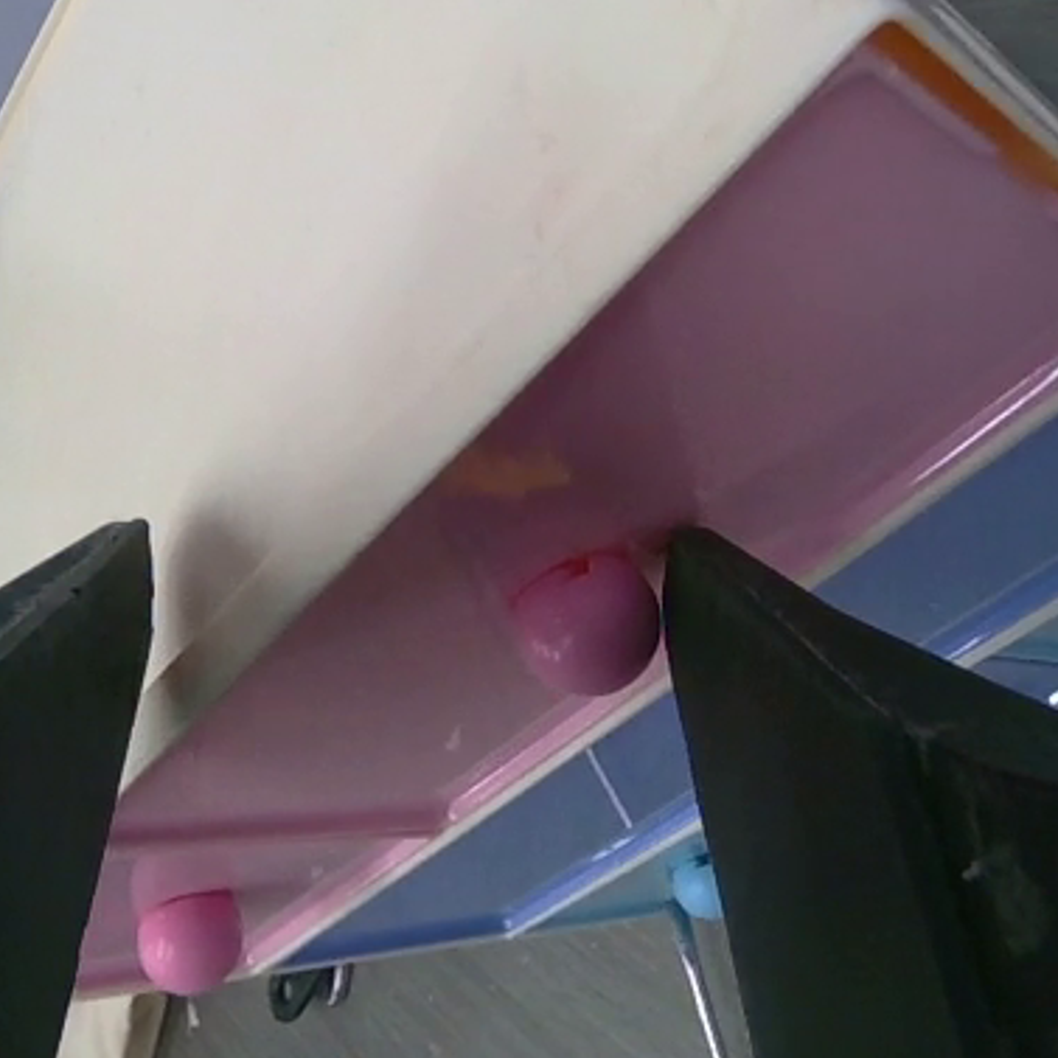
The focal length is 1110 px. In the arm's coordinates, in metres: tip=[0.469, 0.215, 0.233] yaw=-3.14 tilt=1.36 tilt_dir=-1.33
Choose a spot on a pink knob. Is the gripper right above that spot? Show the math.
Pink knob: at (587, 618)
Where the gripper would land: (403, 545)
Offset right in the image ~ 0.025 m
Offset up in the image ~ -0.013 m
Image right, in the arm's axes = (cos(yaw), sin(yaw)) = (cos(-3.14), sin(-3.14)) = (-1.000, -0.002)
Image up, in the arm's axes = (-sin(yaw), cos(yaw)) = (0.002, -1.000)
Move = offset right * image right + offset up * image up = 0.025 * (-1.000, -0.002) + (-0.013) * (0.002, -1.000) = (-0.025, 0.013) m
Goal = tip + move = (0.469, 0.215) + (-0.025, 0.013) = (0.444, 0.228) m
Length of the move = sqrt((-0.025)**2 + 0.013**2) = 0.028 m
Lined up (within 0.02 m)? 0.028 >= 0.02, so no
